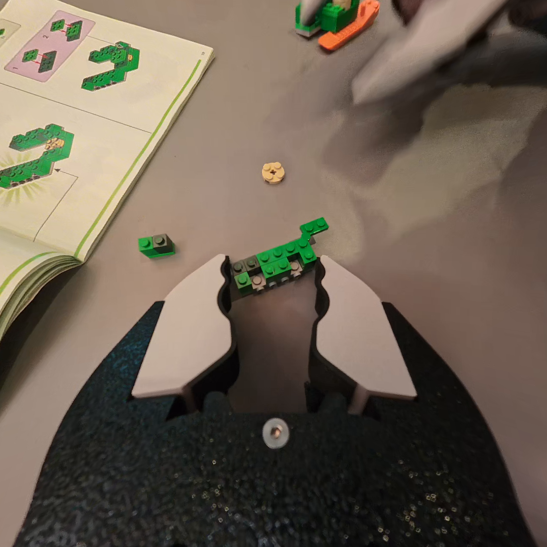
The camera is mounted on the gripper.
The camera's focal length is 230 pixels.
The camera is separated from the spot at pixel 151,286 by 13.9 centimeters.
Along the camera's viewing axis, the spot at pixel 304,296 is 14.4 centimeters out.
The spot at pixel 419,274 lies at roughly 15.2 centimeters from the camera.
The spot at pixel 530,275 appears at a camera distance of 15.6 centimeters.
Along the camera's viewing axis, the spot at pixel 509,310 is 14.9 centimeters out.
